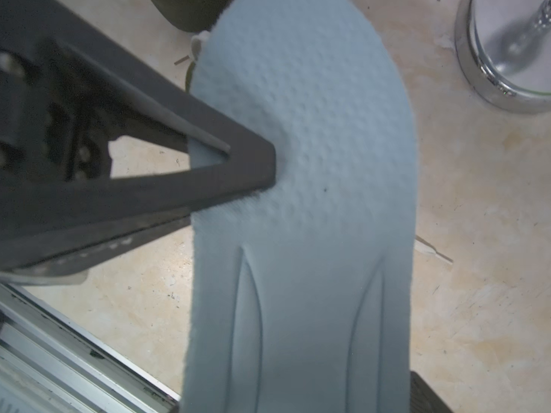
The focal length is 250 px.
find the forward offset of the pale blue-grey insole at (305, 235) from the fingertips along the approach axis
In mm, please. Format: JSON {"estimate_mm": 6}
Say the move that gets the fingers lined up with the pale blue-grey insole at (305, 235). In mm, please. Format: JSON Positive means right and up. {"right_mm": -2, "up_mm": 52}
